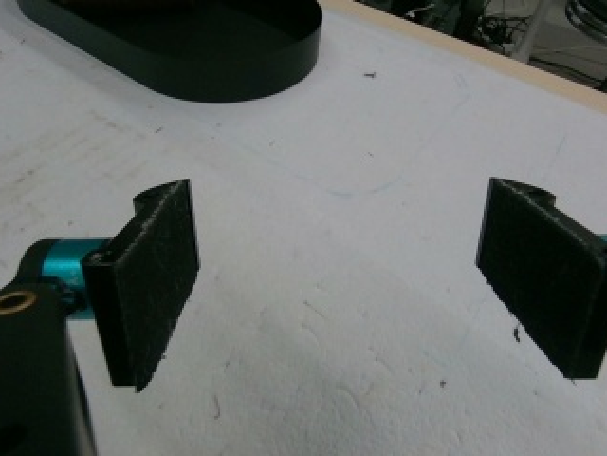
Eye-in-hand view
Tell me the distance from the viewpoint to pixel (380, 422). About 15.3 centimeters
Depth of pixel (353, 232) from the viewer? About 21.2 centimeters
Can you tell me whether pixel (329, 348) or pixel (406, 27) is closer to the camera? Pixel (329, 348)
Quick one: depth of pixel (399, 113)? About 28.3 centimeters
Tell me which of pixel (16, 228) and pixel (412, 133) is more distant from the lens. Pixel (412, 133)
